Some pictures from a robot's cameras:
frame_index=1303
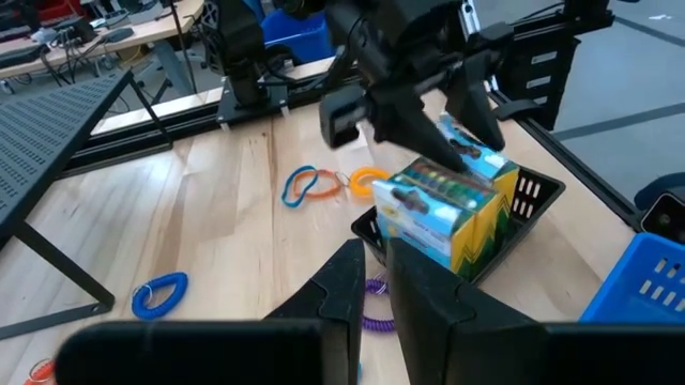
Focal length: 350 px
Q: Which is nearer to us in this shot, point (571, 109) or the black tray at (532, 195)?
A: The black tray at (532, 195).
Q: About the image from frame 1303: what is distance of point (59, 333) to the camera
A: 13.9 inches.
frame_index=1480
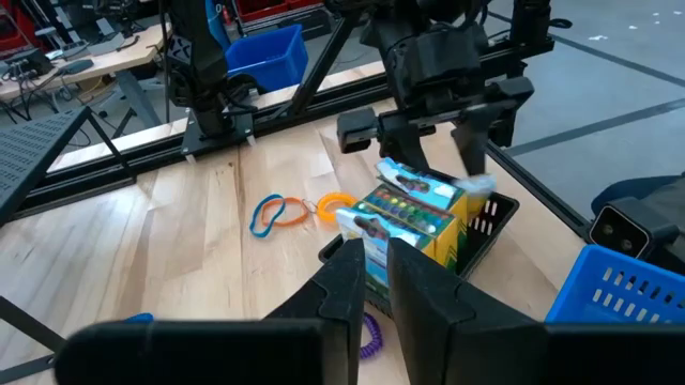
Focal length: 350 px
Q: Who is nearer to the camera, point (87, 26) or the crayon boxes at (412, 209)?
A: The crayon boxes at (412, 209).
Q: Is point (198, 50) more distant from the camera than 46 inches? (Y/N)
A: N.
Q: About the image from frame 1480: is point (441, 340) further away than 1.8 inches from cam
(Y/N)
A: Y.
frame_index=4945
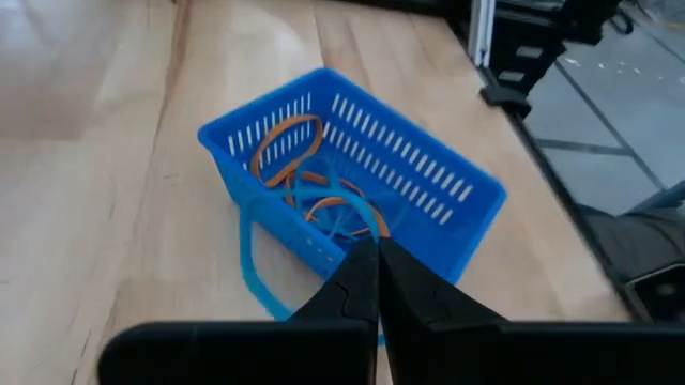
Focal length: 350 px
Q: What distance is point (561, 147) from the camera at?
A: 74.4 inches.
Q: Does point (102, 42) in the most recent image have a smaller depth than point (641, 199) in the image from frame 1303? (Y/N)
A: Y.
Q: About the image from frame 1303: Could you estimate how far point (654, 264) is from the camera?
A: 9.5 inches.
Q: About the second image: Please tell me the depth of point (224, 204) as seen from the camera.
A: 18.9 inches.
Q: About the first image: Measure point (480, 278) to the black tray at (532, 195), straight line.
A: 4.3 inches.
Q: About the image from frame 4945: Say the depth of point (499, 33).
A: 20.3 inches.
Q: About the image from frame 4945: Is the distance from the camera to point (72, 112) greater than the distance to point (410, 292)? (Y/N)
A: Y.
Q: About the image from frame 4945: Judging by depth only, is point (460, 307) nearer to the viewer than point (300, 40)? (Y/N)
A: Y.
